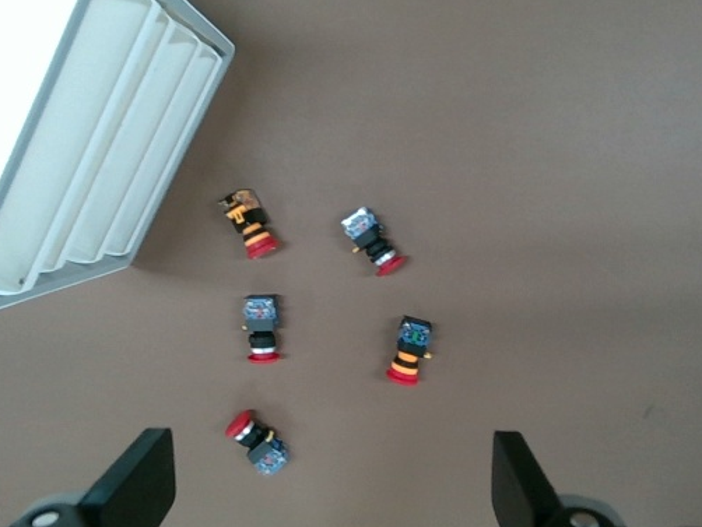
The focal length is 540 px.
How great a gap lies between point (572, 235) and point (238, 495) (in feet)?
1.70

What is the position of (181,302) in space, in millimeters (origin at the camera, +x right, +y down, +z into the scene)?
(-202, 47, 653)

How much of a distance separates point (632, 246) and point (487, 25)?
0.30 metres

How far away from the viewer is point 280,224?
0.63 metres

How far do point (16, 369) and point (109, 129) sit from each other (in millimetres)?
393

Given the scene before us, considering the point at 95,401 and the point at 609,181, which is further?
the point at 95,401

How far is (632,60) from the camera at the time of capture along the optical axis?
58.8cm

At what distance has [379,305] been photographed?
25.23 inches

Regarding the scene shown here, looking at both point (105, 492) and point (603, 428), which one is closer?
point (105, 492)

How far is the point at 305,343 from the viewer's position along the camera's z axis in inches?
25.68

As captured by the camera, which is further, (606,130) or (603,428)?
(603,428)

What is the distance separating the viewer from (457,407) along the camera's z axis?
0.66 m

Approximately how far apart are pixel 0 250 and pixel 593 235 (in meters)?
0.58

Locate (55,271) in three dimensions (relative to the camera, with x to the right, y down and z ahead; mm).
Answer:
(-268, 7, 496)

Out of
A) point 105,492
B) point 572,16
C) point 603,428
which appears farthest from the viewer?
point 603,428

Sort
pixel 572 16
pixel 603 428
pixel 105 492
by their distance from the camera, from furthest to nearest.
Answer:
pixel 603 428 → pixel 572 16 → pixel 105 492

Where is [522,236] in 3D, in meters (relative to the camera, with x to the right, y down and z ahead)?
(0.199, -0.031, 0.621)

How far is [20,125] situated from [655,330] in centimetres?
66.0

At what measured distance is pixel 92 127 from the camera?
0.42 metres

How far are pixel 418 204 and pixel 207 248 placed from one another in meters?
0.25

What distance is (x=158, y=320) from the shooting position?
0.66m

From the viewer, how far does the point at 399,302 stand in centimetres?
63.9

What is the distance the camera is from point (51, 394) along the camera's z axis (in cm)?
67.8
